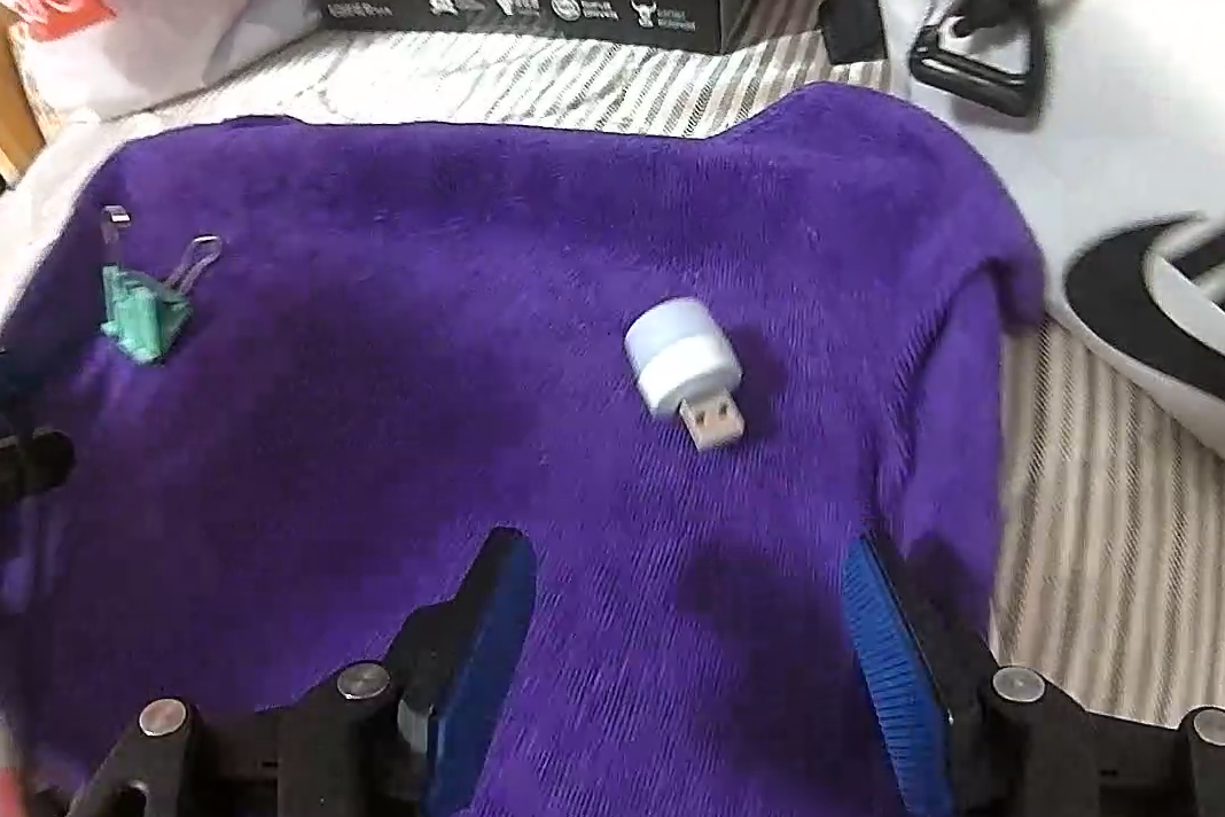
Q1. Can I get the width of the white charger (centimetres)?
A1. 2.4 cm or so.

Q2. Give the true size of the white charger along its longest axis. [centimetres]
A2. Somewhere around 3.6 cm.

